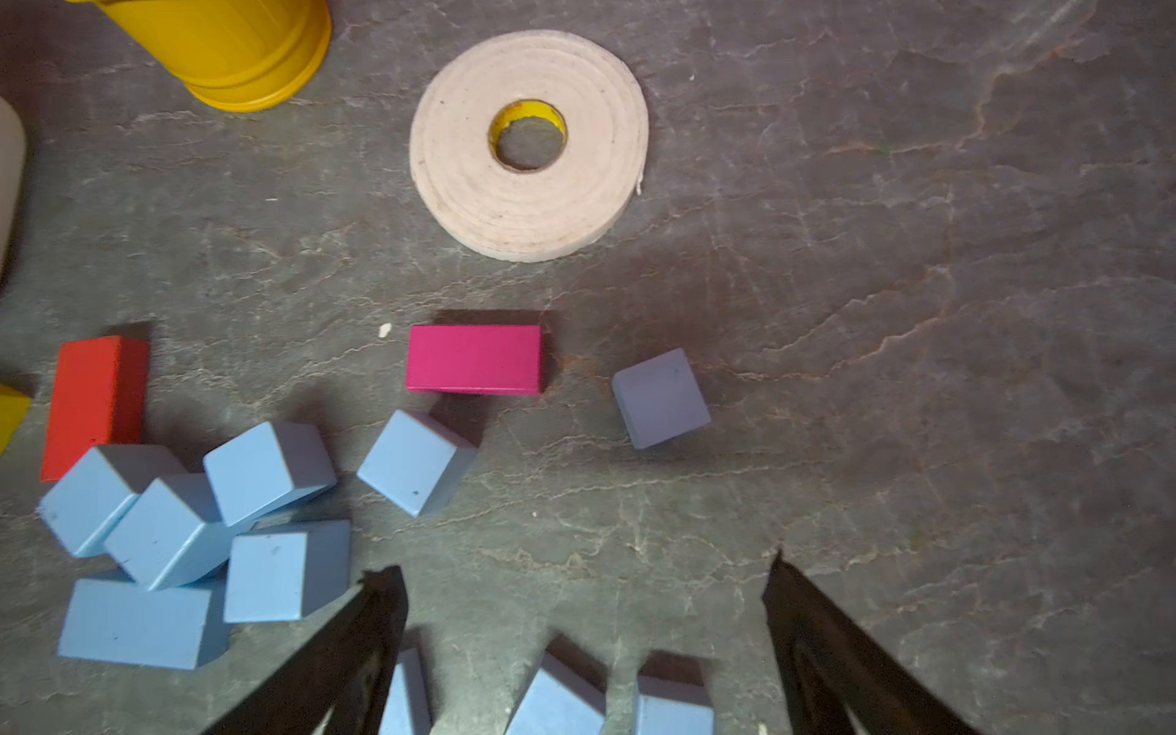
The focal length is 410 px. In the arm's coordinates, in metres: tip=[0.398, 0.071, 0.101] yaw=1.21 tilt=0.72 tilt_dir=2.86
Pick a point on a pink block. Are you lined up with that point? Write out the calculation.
Pink block: at (484, 361)
Where the gripper would land if lowered straight down: (595, 537)
Gap right in the picture ≈ -0.049 m
Gap up in the picture ≈ 0.071 m
Picture right, in the arm's axes = (cos(yaw), sin(yaw)) = (cos(1.21), sin(1.21)) = (0.353, 0.936)
Picture up, in the arm's axes = (-sin(yaw), cos(yaw)) = (-0.936, 0.353)
Move = gap right × picture right + gap up × picture up = -0.049 × (0.353, 0.936) + 0.071 × (-0.936, 0.353) = (-0.084, -0.021) m
Target = tip + move = (0.398, 0.071) + (-0.084, -0.021) = (0.314, 0.050) m
Distance to move = √((-0.084)² + (-0.021)²) = 0.087 m
Lined up (within 0.02 m)? 0.087 ≥ 0.02, so no
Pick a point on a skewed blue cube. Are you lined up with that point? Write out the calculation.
Skewed blue cube: at (267, 468)
Where the gripper would land if lowered straight down: (595, 537)
Gap right in the picture ≈ -0.131 m
Gap up in the picture ≈ 0.027 m
Picture right, in the arm's axes = (cos(yaw), sin(yaw)) = (cos(1.21), sin(1.21)) = (0.353, 0.936)
Picture up, in the arm's axes = (-sin(yaw), cos(yaw)) = (-0.936, 0.353)
Move = gap right × picture right + gap up × picture up = -0.131 × (0.353, 0.936) + 0.027 × (-0.936, 0.353) = (-0.072, -0.113) m
Target = tip + move = (0.398, 0.071) + (-0.072, -0.113) = (0.326, -0.042) m
Distance to move = √((-0.072)² + (-0.113)²) = 0.134 m
Lined up (within 0.02 m)? 0.134 ≥ 0.02, so no
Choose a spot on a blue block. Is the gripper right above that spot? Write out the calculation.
Blue block: at (92, 496)
Where the gripper would land if lowered straight down: (595, 537)
Gap right in the picture ≈ -0.202 m
Gap up in the picture ≈ 0.015 m
Picture right, in the arm's axes = (cos(yaw), sin(yaw)) = (cos(1.21), sin(1.21)) = (0.353, 0.936)
Picture up, in the arm's axes = (-sin(yaw), cos(yaw)) = (-0.936, 0.353)
Move = gap right × picture right + gap up × picture up = -0.202 × (0.353, 0.936) + 0.015 × (-0.936, 0.353) = (-0.085, -0.184) m
Target = tip + move = (0.398, 0.071) + (-0.085, -0.184) = (0.313, -0.113) m
Distance to move = √((-0.085)² + (-0.184)²) = 0.203 m
Lined up (within 0.02 m)? 0.203 ≥ 0.02, so no
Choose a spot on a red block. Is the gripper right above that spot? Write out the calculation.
Red block: at (100, 384)
Where the gripper would land if lowered straight down: (595, 537)
Gap right in the picture ≈ -0.228 m
Gap up in the picture ≈ 0.059 m
Picture right, in the arm's axes = (cos(yaw), sin(yaw)) = (cos(1.21), sin(1.21)) = (0.353, 0.936)
Picture up, in the arm's axes = (-sin(yaw), cos(yaw)) = (-0.936, 0.353)
Move = gap right × picture right + gap up × picture up = -0.228 × (0.353, 0.936) + 0.059 × (-0.936, 0.353) = (-0.136, -0.193) m
Target = tip + move = (0.398, 0.071) + (-0.136, -0.193) = (0.262, -0.122) m
Distance to move = √((-0.136)² + (-0.193)²) = 0.236 m
Lined up (within 0.02 m)? 0.236 ≥ 0.02, so no
